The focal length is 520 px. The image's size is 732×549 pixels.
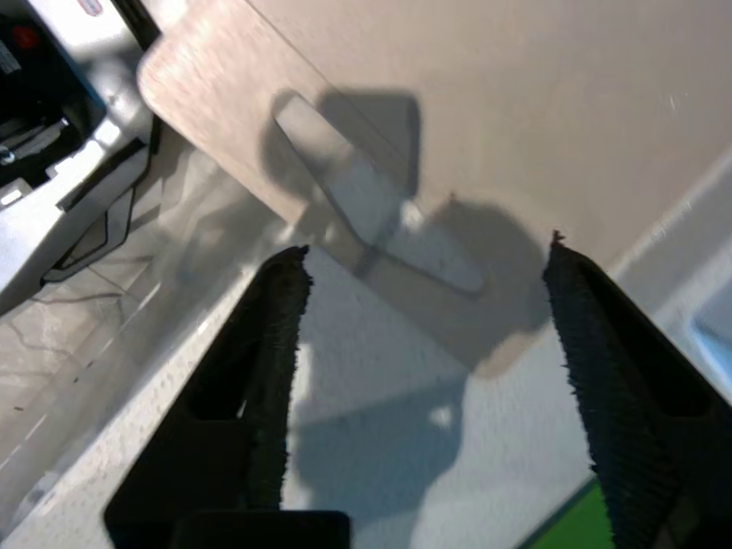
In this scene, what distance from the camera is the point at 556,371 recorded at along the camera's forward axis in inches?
12.72

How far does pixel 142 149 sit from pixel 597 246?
27.03 inches

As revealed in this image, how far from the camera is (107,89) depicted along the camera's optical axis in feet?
2.414

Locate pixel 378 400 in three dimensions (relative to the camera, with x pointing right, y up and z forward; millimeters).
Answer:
(7, -74, 301)

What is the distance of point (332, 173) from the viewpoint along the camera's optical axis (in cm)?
24.6

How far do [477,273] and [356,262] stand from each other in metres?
0.069

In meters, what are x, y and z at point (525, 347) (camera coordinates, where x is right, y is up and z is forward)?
(0.095, -0.044, 0.306)

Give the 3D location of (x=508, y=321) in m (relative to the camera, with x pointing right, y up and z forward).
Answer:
(0.083, -0.027, 0.297)

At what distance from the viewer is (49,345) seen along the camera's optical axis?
1.076m

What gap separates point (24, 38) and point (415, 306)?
2.338ft

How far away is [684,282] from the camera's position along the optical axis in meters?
0.267

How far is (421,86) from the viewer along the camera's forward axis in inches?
9.37

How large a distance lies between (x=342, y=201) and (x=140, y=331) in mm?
396

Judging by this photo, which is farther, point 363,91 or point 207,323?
point 207,323

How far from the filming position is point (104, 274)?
41.79 inches

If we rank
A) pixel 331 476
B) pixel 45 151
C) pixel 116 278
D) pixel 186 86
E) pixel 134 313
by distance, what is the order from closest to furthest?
pixel 186 86 → pixel 331 476 → pixel 134 313 → pixel 45 151 → pixel 116 278

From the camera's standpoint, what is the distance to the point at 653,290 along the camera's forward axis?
27.9cm

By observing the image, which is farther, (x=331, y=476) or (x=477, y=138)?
(x=331, y=476)

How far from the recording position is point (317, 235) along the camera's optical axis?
25.5 cm

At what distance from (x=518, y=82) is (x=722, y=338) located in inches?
6.46

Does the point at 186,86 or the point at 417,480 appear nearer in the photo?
the point at 186,86

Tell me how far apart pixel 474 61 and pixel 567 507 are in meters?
0.317

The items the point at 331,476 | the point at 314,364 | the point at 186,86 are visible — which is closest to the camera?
the point at 186,86
